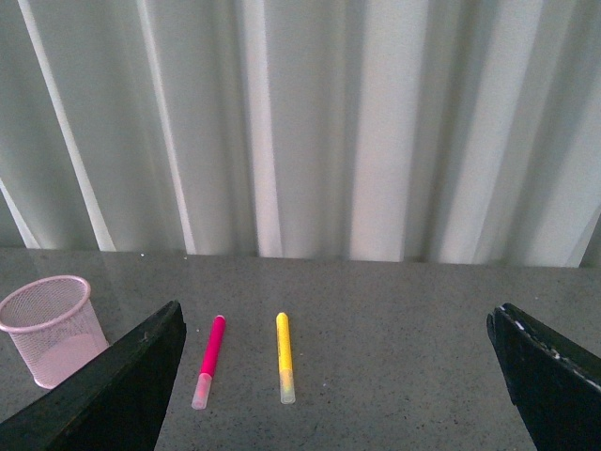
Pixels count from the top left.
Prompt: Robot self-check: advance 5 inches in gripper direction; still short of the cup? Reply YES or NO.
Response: YES

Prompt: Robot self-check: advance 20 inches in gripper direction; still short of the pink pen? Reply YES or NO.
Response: NO

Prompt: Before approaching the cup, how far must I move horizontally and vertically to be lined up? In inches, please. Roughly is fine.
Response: Move 10 inches to the left and 8 inches down.

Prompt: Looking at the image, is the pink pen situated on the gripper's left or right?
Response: Left!

